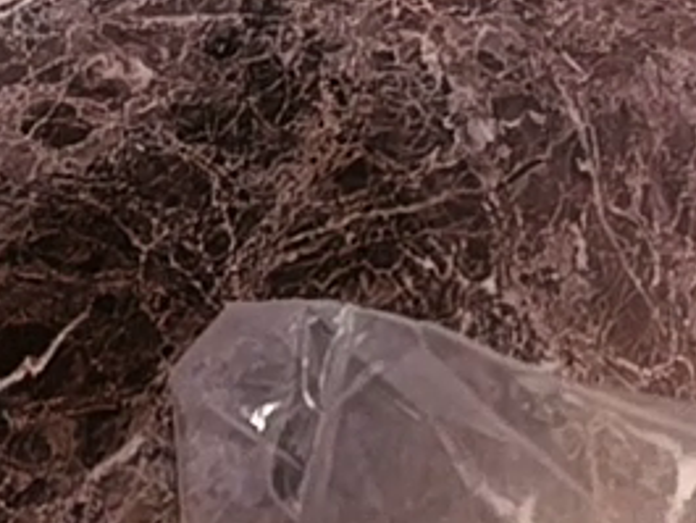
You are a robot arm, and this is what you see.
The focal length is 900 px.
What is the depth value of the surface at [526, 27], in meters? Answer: Looks like 0.309 meters.
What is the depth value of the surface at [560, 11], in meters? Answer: Looks like 0.318 meters.
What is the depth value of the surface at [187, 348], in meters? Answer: Looks like 0.237 meters.
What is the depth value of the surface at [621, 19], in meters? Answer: Looks like 0.328 meters.
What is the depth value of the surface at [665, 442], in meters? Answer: Looks like 0.276 meters.
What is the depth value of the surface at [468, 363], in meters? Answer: Looks like 0.262 meters.
